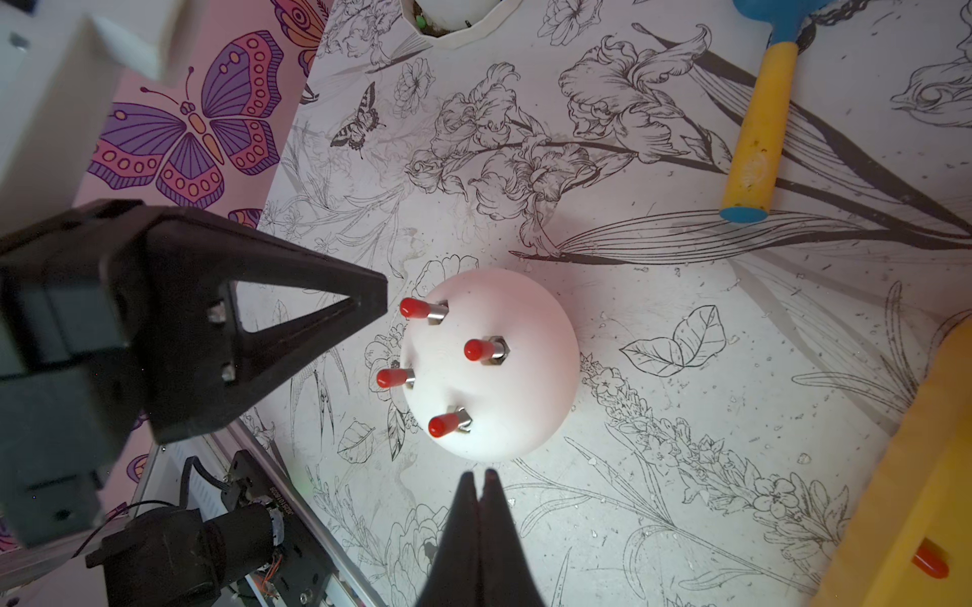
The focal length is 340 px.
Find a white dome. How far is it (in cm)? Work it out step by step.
Location: (515, 378)
Edges: (419, 425), (551, 294)
Apparent size = sqrt((551 - 419)^2 + (425 - 294)^2) = 186 px
Actual size: about 10.3 cm
Depth = focal length * actual size / apparent size = 340 * 10.3 / 186 = 18.8 cm
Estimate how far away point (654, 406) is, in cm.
23.8
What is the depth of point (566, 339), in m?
0.20
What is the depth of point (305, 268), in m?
0.12
